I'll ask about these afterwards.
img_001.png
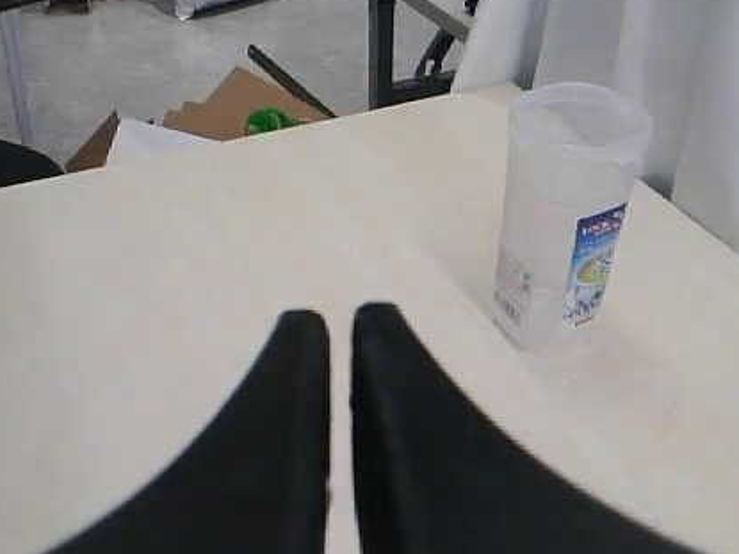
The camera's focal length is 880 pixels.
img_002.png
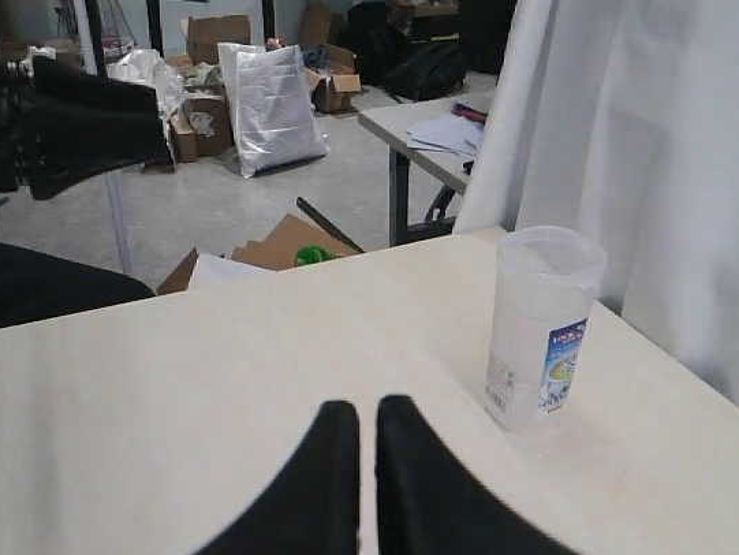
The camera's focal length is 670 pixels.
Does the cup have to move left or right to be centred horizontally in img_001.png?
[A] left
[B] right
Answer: [A] left
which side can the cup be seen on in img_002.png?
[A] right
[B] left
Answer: [A] right
